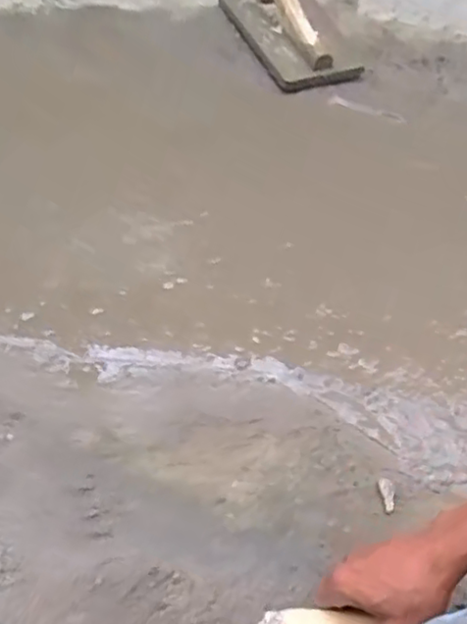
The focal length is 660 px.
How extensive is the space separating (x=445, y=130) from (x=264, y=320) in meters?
0.444

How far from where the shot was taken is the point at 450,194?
0.893m

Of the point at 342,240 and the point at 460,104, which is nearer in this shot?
the point at 342,240

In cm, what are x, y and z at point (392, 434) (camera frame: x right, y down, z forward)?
(16.6, 12.8, 66.9)

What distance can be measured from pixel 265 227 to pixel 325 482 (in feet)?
1.262

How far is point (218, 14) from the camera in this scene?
4.075ft

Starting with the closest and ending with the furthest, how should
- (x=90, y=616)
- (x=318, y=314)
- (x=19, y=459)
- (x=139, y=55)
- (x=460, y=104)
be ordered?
(x=90, y=616) < (x=19, y=459) < (x=318, y=314) < (x=460, y=104) < (x=139, y=55)

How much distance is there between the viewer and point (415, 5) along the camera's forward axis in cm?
126.6

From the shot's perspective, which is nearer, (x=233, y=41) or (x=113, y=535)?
(x=113, y=535)

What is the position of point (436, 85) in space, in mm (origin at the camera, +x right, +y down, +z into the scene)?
(325, -359, 1056)

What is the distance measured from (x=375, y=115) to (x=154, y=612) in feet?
2.588

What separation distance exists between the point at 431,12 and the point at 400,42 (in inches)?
4.06

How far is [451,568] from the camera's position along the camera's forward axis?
1.449ft

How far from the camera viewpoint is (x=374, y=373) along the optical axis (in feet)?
2.339

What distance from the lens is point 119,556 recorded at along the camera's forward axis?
0.607 m

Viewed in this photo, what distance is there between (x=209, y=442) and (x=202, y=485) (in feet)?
0.156

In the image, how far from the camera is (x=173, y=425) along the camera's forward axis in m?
0.684

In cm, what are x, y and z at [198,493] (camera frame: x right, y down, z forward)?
(-3.3, 17.7, 63.9)

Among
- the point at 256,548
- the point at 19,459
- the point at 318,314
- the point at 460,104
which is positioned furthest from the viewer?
the point at 460,104

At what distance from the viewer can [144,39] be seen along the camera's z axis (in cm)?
115.0

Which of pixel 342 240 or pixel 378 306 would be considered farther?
pixel 342 240

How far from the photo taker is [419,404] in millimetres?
685

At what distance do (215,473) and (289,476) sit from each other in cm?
7.4
